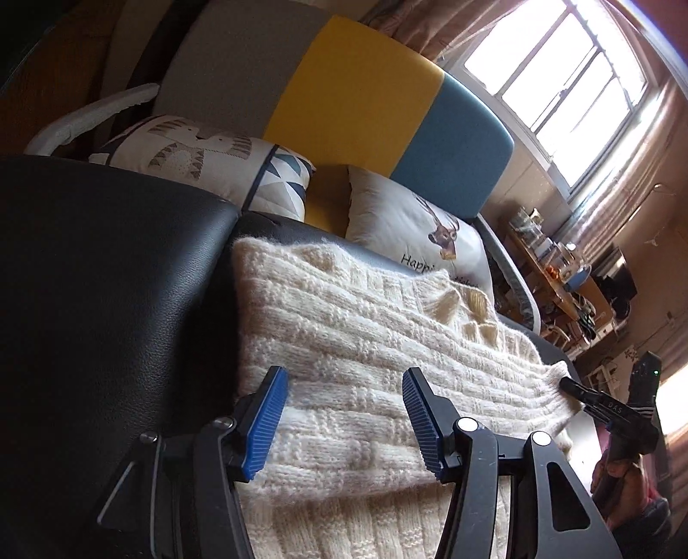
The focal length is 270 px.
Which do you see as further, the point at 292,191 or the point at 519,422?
the point at 292,191

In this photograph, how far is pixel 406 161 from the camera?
0.684 meters

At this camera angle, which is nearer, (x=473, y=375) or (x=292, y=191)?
(x=473, y=375)

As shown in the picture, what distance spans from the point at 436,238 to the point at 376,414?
59.3cm

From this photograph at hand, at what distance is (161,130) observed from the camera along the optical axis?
369mm

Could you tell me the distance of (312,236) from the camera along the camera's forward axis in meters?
0.256

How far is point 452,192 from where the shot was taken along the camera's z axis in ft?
2.512

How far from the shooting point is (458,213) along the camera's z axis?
819 mm

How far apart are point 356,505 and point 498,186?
1.365 meters

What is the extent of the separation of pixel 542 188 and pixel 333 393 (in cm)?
154.6

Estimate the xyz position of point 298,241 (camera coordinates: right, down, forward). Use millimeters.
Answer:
(-41, -55, 238)

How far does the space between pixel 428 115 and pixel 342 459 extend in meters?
0.821

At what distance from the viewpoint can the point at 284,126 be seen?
579 millimetres

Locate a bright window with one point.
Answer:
[559,73]

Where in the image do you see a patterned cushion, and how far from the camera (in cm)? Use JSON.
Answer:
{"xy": [207, 168], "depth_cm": 39.3}

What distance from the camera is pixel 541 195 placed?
3.466 ft

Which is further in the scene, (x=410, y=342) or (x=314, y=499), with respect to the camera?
(x=410, y=342)

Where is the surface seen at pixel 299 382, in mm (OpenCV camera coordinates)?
(-21, 40, 125)

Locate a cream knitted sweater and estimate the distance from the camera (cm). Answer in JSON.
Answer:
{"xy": [366, 344], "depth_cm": 15.2}

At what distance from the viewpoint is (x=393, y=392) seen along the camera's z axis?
142 mm
